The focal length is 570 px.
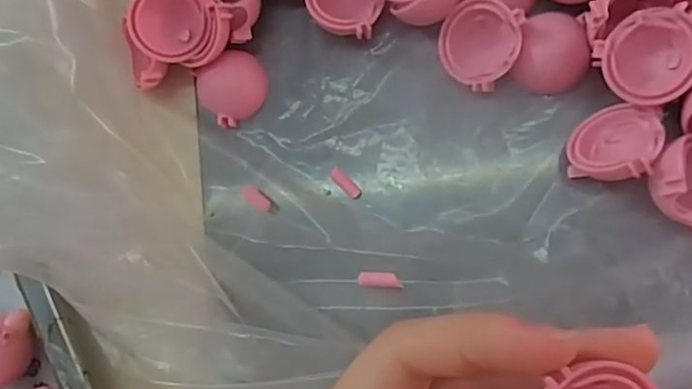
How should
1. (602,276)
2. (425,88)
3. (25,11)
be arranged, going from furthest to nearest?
1. (425,88)
2. (602,276)
3. (25,11)

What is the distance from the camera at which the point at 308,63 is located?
232 millimetres

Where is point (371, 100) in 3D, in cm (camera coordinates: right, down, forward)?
(1.0, -3.7, 22.4)

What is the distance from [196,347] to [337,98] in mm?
109

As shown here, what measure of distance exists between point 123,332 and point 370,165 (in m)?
0.111

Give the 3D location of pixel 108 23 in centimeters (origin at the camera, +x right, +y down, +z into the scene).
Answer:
(-9.0, -6.5, 21.5)

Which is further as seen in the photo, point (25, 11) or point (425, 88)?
point (425, 88)

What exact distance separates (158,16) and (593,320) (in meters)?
0.193

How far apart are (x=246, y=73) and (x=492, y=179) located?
105mm

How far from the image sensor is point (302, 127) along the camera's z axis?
229 mm

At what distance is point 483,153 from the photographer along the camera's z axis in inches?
8.46

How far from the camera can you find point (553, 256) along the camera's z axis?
20.4 centimetres

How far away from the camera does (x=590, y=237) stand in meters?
0.204

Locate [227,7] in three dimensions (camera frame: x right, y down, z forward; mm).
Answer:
(-45, -70, 214)

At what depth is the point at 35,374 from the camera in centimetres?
23.0

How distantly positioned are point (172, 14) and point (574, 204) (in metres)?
0.166

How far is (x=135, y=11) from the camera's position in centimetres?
20.5

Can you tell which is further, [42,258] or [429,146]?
[429,146]

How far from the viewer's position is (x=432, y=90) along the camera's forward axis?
8.72 inches

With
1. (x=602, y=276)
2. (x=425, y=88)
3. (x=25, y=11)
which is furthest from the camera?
(x=425, y=88)

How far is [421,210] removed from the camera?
215 millimetres

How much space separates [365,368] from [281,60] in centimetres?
13.9

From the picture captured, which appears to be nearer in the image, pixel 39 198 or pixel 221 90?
pixel 39 198
